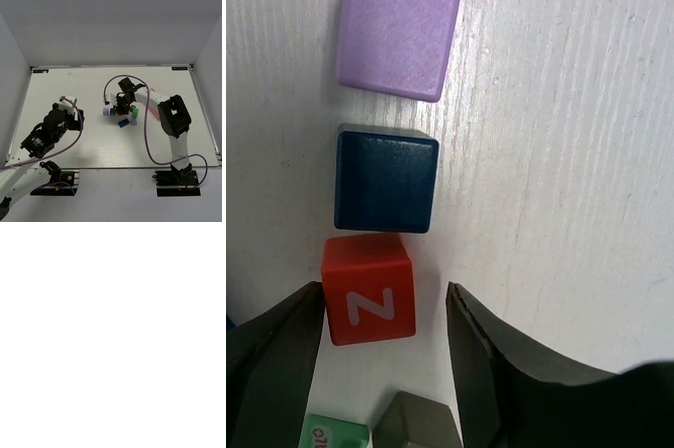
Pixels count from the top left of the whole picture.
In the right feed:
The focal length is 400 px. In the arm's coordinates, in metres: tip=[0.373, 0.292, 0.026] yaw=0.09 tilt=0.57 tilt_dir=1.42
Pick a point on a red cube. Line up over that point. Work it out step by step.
Red cube: pixel (369, 301)
Going straight down, the gripper lands at: (384, 292)
Gap right in the image ≈ -0.008 m
Gap up in the image ≈ 0.006 m, ignoring height (the point only appears below the landing spot because of the viewpoint)
Image right, in the arm's axes = (cos(yaw), sin(yaw)) = (cos(0.09), sin(0.09)) = (0.996, 0.090)
Image up, in the arm's axes = (-sin(yaw), cos(yaw)) = (-0.090, 0.996)
Move = gap right × image right + gap up × image up = -0.008 × (0.996, 0.090) + 0.006 × (-0.090, 0.996) = (-0.009, 0.005) m
Goal = tip + move = (0.373, 0.292) + (-0.009, 0.005) = (0.364, 0.297) m
Distance to move = √((-0.009)² + 0.005²) = 0.010 m
Lined up before moving (within 0.02 m)? 0.010 < 0.02, so yes
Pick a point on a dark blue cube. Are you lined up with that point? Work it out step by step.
Dark blue cube: pixel (386, 181)
Going straight down, the gripper lands at: (384, 292)
Gap right in the image ≈ -0.002 m
Gap up in the image ≈ 0.045 m
Image right, in the arm's axes = (cos(yaw), sin(yaw)) = (cos(0.09), sin(0.09)) = (0.996, 0.090)
Image up, in the arm's axes = (-sin(yaw), cos(yaw)) = (-0.090, 0.996)
Move = gap right × image right + gap up × image up = -0.002 × (0.996, 0.090) + 0.045 × (-0.090, 0.996) = (-0.006, 0.045) m
Goal = tip + move = (0.373, 0.292) + (-0.006, 0.045) = (0.367, 0.337) m
Distance to move = √((-0.006)² + 0.045²) = 0.045 m
Lined up (within 0.02 m)? 0.045 ≥ 0.02, so no
